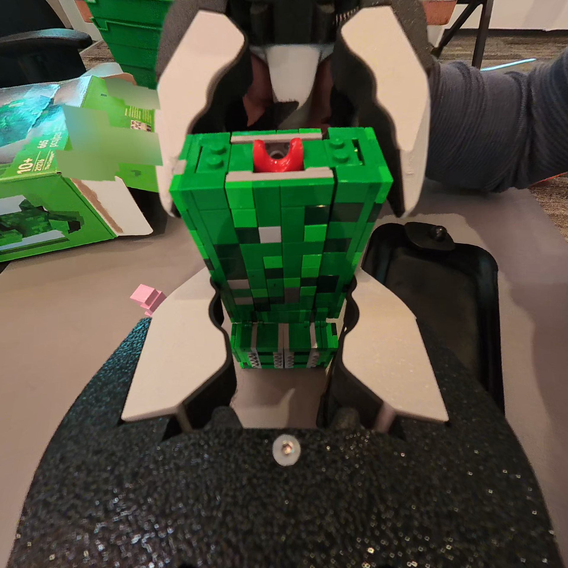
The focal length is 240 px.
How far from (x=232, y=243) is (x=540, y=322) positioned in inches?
10.25

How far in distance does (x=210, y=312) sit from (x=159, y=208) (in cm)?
24.3

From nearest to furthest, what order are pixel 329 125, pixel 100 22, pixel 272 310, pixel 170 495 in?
pixel 170 495 < pixel 272 310 < pixel 329 125 < pixel 100 22

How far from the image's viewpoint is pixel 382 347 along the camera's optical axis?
7.8 centimetres

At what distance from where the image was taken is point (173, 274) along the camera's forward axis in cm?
22.9

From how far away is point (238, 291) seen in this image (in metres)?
0.117

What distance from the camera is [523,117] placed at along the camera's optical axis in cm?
21.2

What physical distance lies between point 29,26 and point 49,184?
43.54 inches

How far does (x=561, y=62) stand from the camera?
0.633ft

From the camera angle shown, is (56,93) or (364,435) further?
(56,93)

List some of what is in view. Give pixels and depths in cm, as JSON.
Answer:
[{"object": "black tray", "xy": [430, 292], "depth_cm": 20.3}, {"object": "opened green set box", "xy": [61, 199], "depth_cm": 20.6}, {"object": "grey table", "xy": [77, 322], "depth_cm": 20.4}]

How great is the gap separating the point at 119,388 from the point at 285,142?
3.63 inches

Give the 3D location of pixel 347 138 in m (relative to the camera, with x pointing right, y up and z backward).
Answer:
(0.021, 0.050, -0.081)

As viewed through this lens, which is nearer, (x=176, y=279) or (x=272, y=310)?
(x=272, y=310)

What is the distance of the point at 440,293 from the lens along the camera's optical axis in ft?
0.665

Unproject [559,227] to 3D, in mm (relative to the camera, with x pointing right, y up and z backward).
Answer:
(1355, 275, -1171)

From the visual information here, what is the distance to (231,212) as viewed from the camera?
0.077 metres

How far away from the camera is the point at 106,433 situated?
5.5 cm
